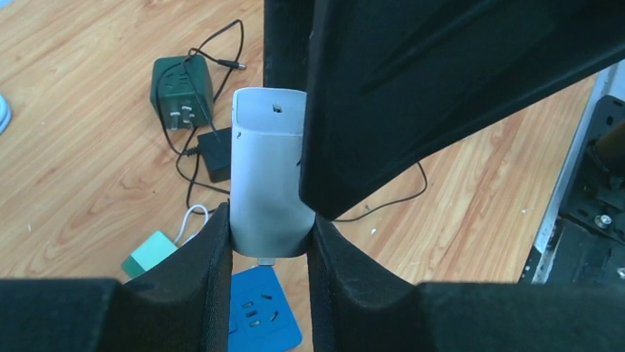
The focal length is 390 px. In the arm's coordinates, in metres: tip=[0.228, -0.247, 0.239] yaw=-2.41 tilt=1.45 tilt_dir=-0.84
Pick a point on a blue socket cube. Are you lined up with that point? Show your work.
Blue socket cube: at (259, 321)
Going straight down, the gripper lands at: (274, 212)
Error right in the image ≈ -0.009 m
Error up in the image ≈ -0.012 m
Image right, in the arm's axes = (cos(yaw), sin(yaw)) = (cos(-2.41), sin(-2.41)) = (-0.744, -0.668)
Image up, in the arm's axes = (-sin(yaw), cos(yaw)) = (0.668, -0.744)
Move = error right × image right + error up × image up = -0.009 × (-0.744, -0.668) + (-0.012) × (0.668, -0.744) = (-0.001, 0.015) m
Goal = tip + move = (0.228, -0.247) + (-0.001, 0.015) = (0.227, -0.232) m
Length of the move = √((-0.001)² + 0.015²) = 0.015 m
Lined up (within 0.02 m)? 0.015 < 0.02, so yes
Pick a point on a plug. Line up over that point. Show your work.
Plug: at (270, 169)
Going straight down, the gripper lands at: (274, 212)
Error right in the image ≈ -0.002 m
Error up in the image ≈ -0.011 m (measured in the arm's xy plane; from this camera angle, the point appears above the landing spot)
Image right, in the arm's axes = (cos(yaw), sin(yaw)) = (cos(-2.41), sin(-2.41)) = (-0.744, -0.668)
Image up, in the arm's axes = (-sin(yaw), cos(yaw)) = (0.668, -0.744)
Move = error right × image right + error up × image up = -0.002 × (-0.744, -0.668) + (-0.011) × (0.668, -0.744) = (-0.006, 0.010) m
Goal = tip + move = (0.228, -0.247) + (-0.006, 0.010) = (0.222, -0.237) m
Length of the move = √((-0.006)² + 0.010²) = 0.012 m
Lined up already (within 0.02 m)? 0.012 < 0.02, so yes
